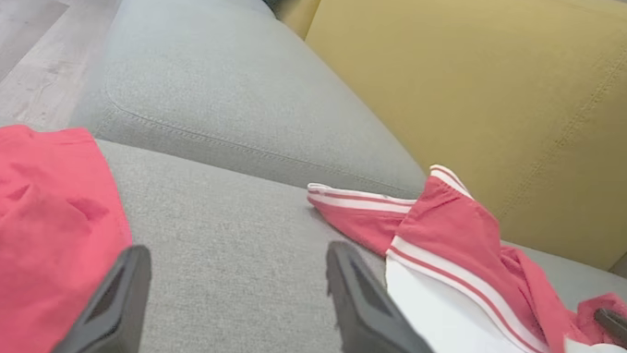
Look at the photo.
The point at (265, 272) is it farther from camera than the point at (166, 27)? no
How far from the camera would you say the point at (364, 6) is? about 129.0 cm
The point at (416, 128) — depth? about 91.9 cm
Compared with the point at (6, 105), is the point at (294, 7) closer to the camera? no
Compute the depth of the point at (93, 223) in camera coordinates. about 23.4 cm
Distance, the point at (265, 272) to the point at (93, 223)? about 11.5 cm
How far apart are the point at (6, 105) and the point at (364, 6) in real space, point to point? about 96.8 cm
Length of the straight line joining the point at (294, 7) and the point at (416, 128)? about 102.5 cm
